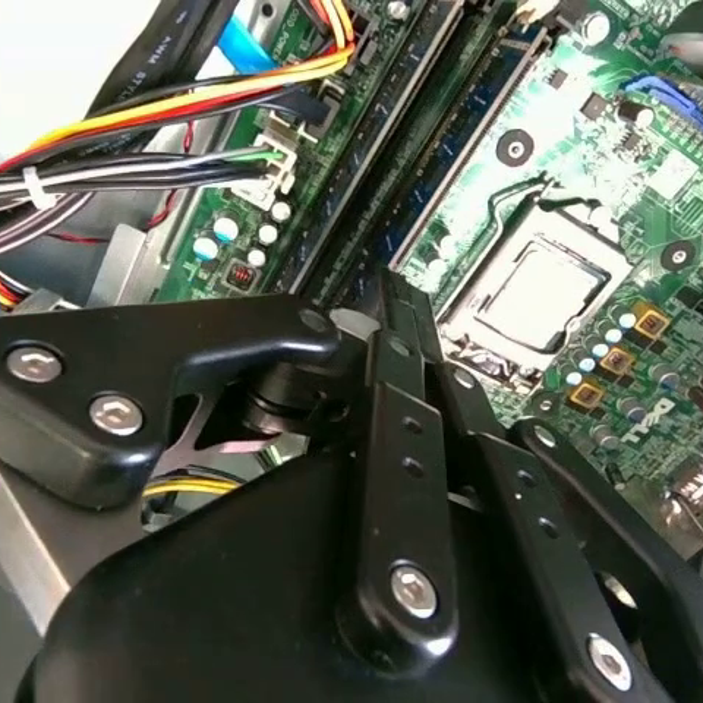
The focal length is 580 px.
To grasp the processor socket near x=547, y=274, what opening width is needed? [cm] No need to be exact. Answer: 5 centimeters
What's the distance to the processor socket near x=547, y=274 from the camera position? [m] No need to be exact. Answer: 0.20 meters
